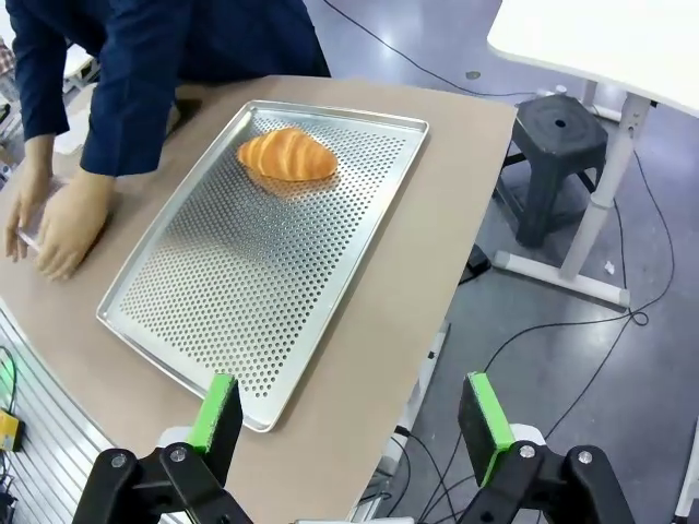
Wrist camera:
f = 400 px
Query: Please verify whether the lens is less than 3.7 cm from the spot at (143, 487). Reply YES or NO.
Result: NO
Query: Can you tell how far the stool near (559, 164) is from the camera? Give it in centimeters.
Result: 99.6 cm
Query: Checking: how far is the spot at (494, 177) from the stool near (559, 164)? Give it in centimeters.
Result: 74.3 cm
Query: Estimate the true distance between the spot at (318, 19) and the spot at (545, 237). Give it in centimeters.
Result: 231.9 cm
